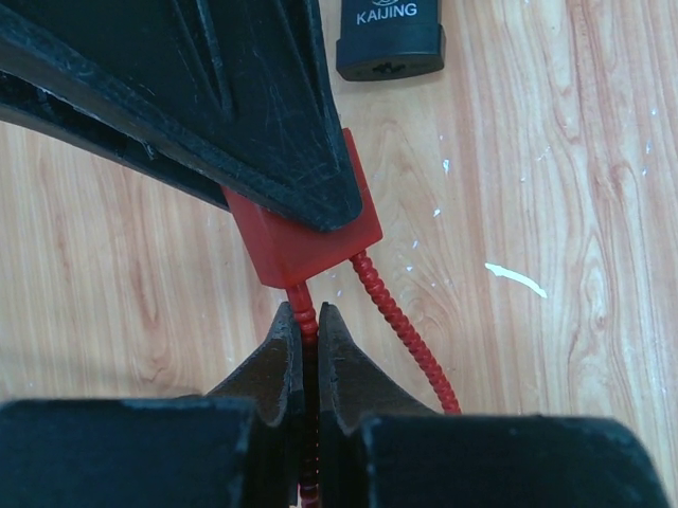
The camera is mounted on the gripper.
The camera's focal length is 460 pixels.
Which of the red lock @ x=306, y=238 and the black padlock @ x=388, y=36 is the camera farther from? The black padlock, it's more distant.
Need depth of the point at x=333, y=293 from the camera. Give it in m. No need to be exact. Close to 0.28 m.
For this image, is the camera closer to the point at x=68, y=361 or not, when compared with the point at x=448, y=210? no
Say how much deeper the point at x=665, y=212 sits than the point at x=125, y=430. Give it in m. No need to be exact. My estimate is 0.19 m.
